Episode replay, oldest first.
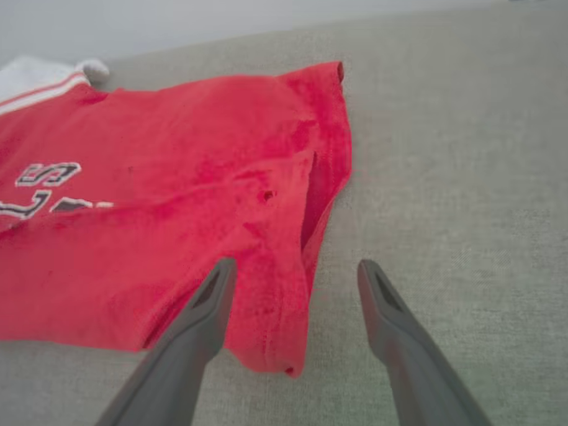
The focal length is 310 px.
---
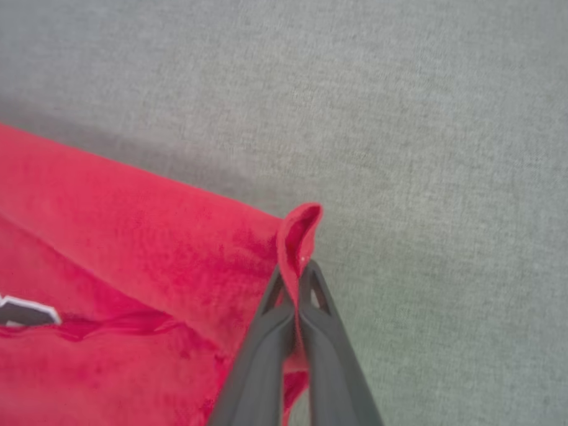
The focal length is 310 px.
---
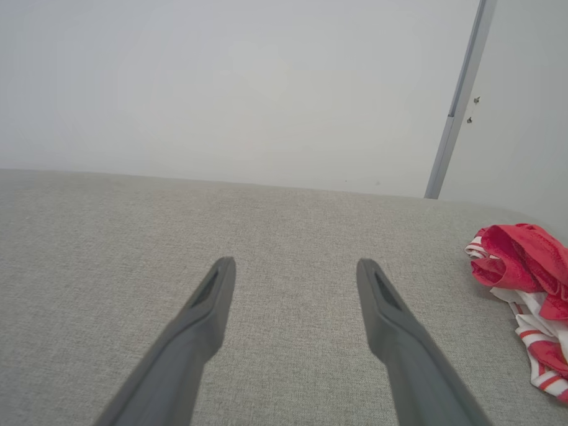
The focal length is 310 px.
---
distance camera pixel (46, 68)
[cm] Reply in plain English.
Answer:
Around 57 cm.
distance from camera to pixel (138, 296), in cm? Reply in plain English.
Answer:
Close to 25 cm.
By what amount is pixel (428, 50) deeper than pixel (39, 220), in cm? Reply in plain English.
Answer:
16 cm more distance.
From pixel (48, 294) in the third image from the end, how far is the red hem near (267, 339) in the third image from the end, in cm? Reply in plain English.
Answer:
Roughly 14 cm.
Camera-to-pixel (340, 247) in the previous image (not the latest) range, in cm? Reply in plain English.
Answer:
Estimated at 16 cm.
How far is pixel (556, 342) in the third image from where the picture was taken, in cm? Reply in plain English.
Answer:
Close to 20 cm.
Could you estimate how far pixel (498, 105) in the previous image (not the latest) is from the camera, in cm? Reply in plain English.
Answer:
I'd say 17 cm.
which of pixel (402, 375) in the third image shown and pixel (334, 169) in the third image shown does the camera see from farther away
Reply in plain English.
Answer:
That would be pixel (334, 169) in the third image shown.
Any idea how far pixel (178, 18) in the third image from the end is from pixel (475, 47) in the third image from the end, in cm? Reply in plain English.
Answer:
approx 43 cm
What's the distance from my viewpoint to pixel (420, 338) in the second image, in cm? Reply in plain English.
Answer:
It's 15 cm away.
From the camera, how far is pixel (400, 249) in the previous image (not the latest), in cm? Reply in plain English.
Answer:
Approximately 16 cm.
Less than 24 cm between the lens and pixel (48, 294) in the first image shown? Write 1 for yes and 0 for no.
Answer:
1
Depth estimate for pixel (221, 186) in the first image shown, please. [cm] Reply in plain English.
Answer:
I'd say 19 cm.
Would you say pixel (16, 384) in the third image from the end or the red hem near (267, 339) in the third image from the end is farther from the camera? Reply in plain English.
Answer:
The farther one is pixel (16, 384) in the third image from the end.
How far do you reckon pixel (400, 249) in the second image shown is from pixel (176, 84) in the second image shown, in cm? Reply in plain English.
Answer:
About 16 cm apart.
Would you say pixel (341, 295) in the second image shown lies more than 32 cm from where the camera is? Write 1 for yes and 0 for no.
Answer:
0
